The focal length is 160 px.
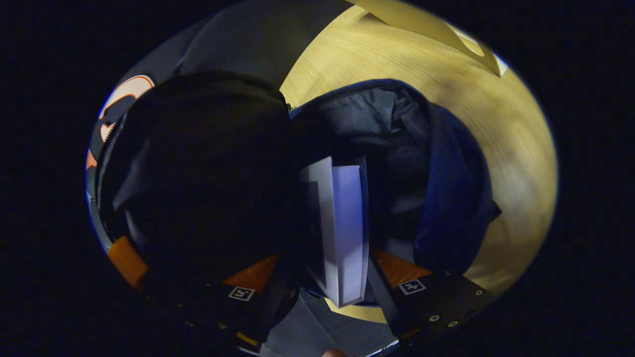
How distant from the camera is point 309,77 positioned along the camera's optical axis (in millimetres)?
285

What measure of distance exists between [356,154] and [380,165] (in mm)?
34

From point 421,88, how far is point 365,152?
0.410ft

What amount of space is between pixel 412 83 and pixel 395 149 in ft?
0.356

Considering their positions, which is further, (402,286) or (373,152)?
(373,152)

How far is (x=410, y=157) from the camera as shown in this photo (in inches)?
5.62

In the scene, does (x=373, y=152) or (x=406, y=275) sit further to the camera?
(x=373, y=152)

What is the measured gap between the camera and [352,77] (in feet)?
0.656

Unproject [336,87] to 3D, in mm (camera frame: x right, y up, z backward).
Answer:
(32, 189, -231)

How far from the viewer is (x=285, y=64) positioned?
35.7 centimetres

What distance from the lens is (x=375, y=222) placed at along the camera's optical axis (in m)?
0.172

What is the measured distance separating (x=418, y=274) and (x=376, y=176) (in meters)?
0.127

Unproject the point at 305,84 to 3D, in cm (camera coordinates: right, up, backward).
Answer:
(-3.0, 25.8, -30.1)

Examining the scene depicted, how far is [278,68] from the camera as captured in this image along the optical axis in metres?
0.358

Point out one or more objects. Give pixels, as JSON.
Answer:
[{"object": "book", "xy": [342, 228]}]

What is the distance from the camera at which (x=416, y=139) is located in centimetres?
13.7

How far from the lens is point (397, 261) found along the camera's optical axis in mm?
87
